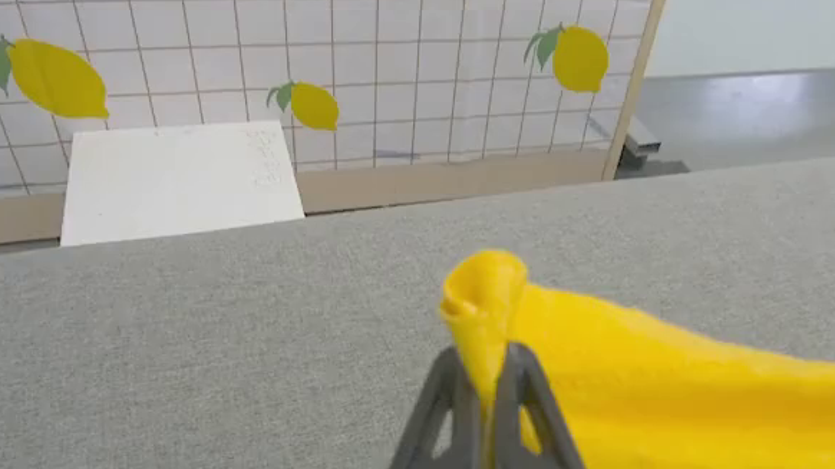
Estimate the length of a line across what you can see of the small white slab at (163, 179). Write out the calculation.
Physical size ≈ 22.1 cm
Endpoints: (67, 189), (292, 168)
Size in pixels = √((292 - 67)² + (189 - 168)²) = 226 px
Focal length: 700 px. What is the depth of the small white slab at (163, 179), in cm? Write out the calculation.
Depth = focal length · physical size / size in pixels = 700 · 22.1 / 226 = 68.5 cm
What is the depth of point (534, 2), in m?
0.81
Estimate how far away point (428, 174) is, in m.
0.93
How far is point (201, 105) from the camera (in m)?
0.76
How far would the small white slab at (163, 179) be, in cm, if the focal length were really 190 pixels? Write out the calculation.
Depth = focal length · physical size / size in pixels = 190 · 22.1 / 226 = 18.6 cm
